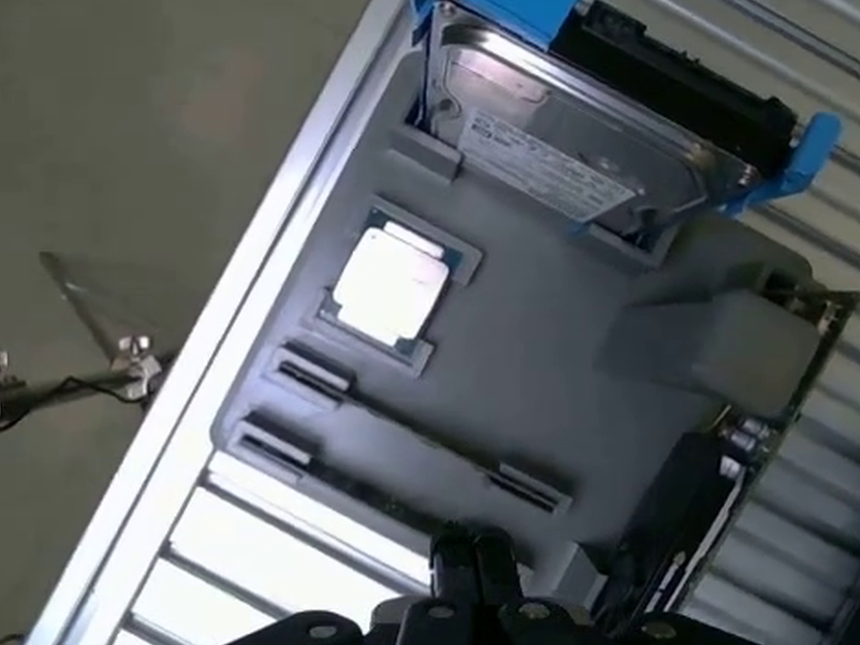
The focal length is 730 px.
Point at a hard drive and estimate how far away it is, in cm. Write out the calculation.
Pixel: (609, 127)
Edges: (431, 30), (742, 192)
Apparent span = √((742 − 431)² + (192 − 30)²) = 351 px
Physical span ≈ 9.8 cm
Depth = focal length × physical span / apparent span = 730 × 9.8 / 351 = 20.4 cm
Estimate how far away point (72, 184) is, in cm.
122.2
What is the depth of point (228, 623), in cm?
34.8
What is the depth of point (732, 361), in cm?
19.5
